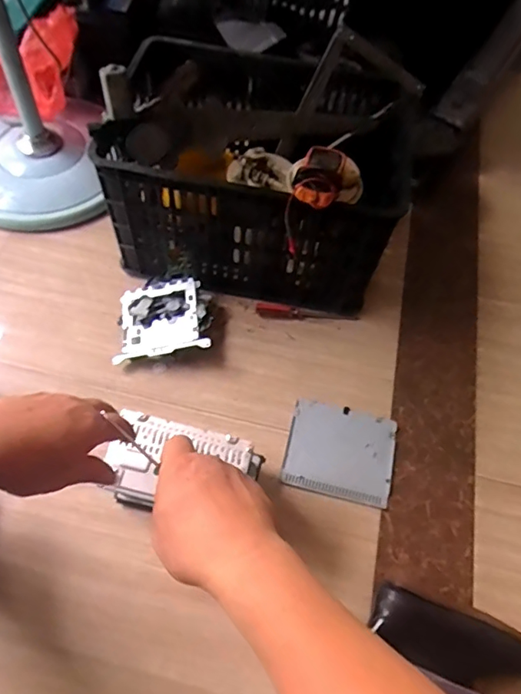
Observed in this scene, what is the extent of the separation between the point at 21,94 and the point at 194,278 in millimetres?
657

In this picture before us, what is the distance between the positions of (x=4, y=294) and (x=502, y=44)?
1383 millimetres

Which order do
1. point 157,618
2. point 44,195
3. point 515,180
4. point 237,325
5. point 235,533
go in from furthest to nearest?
1. point 515,180
2. point 44,195
3. point 237,325
4. point 157,618
5. point 235,533

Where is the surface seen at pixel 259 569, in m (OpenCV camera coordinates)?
(-0.001, 0.132, 0.306)

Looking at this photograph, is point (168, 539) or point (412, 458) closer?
point (168, 539)

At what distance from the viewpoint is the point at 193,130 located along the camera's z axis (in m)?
0.863

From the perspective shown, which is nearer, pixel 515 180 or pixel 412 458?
pixel 412 458

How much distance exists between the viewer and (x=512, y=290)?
1103 mm

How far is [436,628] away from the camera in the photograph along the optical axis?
708 mm

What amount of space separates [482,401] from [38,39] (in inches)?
48.72

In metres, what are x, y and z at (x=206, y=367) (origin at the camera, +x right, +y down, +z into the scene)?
(-0.098, 0.037, 0.934)

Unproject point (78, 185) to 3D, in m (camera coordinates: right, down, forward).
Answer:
(-0.408, -0.363, 1.158)

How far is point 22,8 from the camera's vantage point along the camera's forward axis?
1177mm

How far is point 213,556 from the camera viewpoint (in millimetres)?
320

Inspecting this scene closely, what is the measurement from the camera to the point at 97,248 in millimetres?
1059

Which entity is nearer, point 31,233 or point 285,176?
point 285,176

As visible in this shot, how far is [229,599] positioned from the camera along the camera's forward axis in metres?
0.301

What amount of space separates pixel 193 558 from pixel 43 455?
5.53 inches

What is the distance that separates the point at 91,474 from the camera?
0.427m

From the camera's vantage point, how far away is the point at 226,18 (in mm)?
1184

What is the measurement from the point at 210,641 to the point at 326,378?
0.464m

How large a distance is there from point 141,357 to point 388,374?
1.492 feet

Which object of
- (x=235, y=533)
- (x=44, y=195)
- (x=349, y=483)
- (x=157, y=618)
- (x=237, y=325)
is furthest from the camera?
(x=44, y=195)
